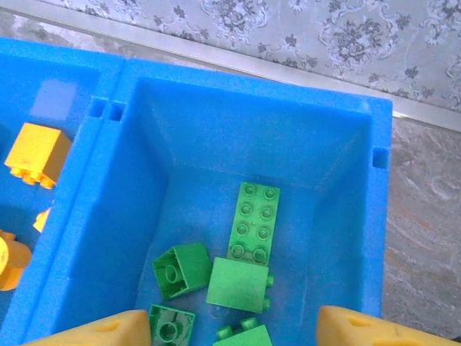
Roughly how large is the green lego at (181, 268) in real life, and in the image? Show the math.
Real span ≈ 4.2 cm
Opposite edges: (156, 277), (209, 260)
Span in the image = √((209 − 156)² + (277 − 260)²) = 56 px
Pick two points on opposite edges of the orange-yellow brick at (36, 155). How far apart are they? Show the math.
Real span ≈ 4.8 cm
Opposite edges: (27, 182), (47, 127)
Span in the image = √((47 − 27)² + (182 − 127)²) = 59 px
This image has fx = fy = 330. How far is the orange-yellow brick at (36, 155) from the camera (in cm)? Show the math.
Depth = focal length × real span ÷ span in the image = 330 × 4.8 ÷ 59 = 26.8 cm
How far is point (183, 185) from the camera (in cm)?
27.6
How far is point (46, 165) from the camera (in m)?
0.25
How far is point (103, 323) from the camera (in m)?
0.08
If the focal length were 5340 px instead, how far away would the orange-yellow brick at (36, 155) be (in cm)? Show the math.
Depth = focal length × real span ÷ span in the image = 5340 × 4.8 ÷ 59 = 434.4 cm
